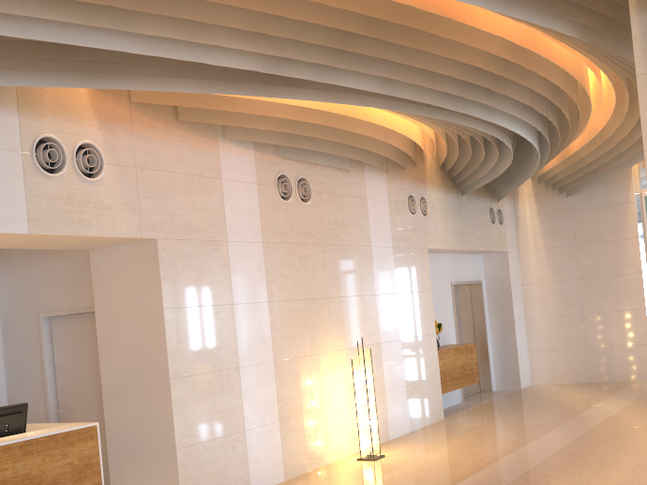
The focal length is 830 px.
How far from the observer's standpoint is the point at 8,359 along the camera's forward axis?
9186mm

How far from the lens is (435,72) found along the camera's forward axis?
719cm

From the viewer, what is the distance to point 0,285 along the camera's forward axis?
927cm

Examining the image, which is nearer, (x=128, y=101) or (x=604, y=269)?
(x=128, y=101)

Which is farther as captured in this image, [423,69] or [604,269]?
[604,269]

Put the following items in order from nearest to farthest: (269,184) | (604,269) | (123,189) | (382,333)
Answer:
(123,189), (269,184), (382,333), (604,269)

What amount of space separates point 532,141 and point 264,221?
3.24 meters

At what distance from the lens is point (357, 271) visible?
10.8 metres

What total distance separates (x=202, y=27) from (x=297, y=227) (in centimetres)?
439

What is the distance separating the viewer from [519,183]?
1328cm

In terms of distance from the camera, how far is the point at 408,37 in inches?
255

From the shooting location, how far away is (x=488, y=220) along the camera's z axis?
14.9 meters

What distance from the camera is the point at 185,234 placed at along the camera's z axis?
8.09 metres

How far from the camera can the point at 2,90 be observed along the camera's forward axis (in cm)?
657

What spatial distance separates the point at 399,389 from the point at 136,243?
4867 mm

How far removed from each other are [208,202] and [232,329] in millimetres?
1309

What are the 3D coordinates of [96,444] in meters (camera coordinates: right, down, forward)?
(-1.87, 1.66, 6.83)

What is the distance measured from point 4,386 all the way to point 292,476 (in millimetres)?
3298

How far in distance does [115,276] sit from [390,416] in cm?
460

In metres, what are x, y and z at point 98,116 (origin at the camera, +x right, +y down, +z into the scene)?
(-1.94, -1.08, 7.36)

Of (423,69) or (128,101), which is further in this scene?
(128,101)

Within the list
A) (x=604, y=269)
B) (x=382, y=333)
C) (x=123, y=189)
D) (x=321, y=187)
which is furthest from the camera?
(x=604, y=269)

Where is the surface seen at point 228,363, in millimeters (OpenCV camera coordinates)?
(-957, 1220, 8365)
